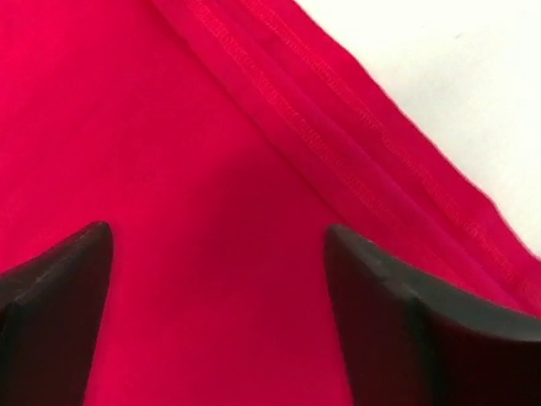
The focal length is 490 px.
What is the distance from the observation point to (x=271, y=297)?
25.0 cm

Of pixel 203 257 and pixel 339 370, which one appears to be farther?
pixel 203 257

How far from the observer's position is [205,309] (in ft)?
0.80

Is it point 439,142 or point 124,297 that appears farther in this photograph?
point 439,142

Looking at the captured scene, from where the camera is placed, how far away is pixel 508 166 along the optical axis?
275 millimetres

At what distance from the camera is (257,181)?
9.89 inches

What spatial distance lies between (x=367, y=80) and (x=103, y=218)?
15.6 cm

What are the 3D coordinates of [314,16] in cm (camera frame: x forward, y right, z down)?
(26.2, 2.4, -10.2)

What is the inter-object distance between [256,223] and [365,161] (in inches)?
2.57

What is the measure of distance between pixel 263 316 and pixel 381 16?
0.570ft

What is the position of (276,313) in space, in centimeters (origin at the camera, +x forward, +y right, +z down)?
(25.0, 0.2, 5.5)

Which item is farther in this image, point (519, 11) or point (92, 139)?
point (519, 11)

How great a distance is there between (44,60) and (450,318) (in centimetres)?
23.1

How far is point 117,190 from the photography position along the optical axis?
23.9 cm

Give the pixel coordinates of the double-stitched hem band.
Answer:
[320, 118]

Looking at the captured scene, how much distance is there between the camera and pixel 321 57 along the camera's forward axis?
0.26 meters

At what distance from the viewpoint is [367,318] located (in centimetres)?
8.2

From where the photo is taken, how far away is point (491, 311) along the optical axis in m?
0.08
